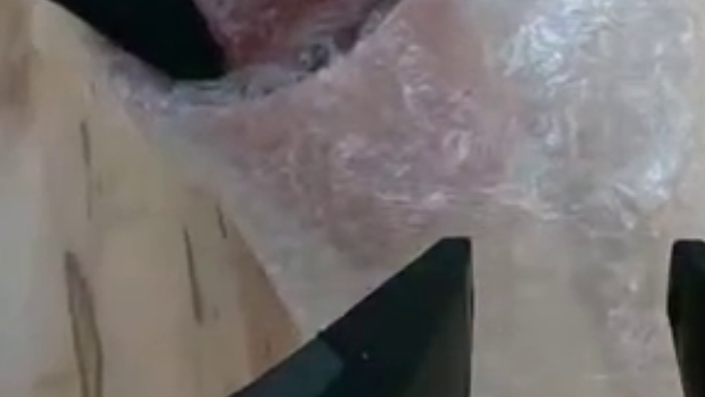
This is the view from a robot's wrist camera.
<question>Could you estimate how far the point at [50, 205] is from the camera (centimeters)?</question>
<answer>32.5 cm, roughly.</answer>
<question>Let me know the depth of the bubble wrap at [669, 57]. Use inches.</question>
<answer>Depth: 10.4 in.</answer>
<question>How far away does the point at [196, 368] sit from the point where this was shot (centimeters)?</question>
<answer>27.6 cm, roughly.</answer>
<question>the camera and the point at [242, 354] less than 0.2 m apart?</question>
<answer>No</answer>
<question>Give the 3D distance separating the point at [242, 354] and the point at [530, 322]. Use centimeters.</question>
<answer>9.4 cm</answer>
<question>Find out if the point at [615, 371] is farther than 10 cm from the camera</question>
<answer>Yes</answer>
